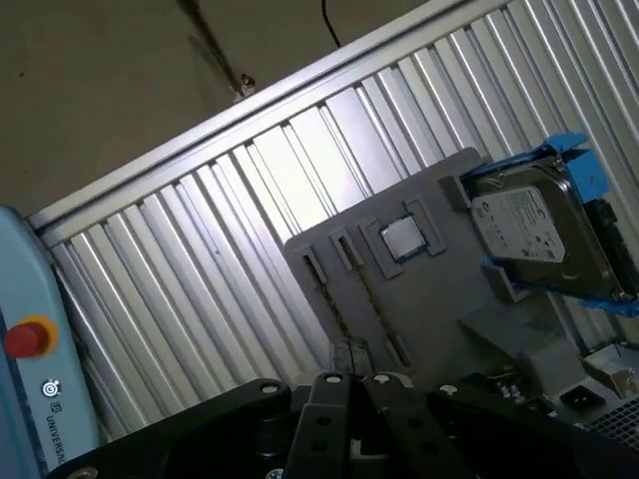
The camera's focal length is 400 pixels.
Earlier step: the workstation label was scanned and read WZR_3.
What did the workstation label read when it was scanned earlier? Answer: The workstation label read WZR_3.
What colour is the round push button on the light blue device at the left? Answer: Red
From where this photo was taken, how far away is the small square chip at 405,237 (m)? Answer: around 0.362 m
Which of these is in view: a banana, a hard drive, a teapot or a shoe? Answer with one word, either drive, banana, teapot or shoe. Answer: Drive
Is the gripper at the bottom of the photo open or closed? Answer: The gripper looks closed, with its fingers close together.
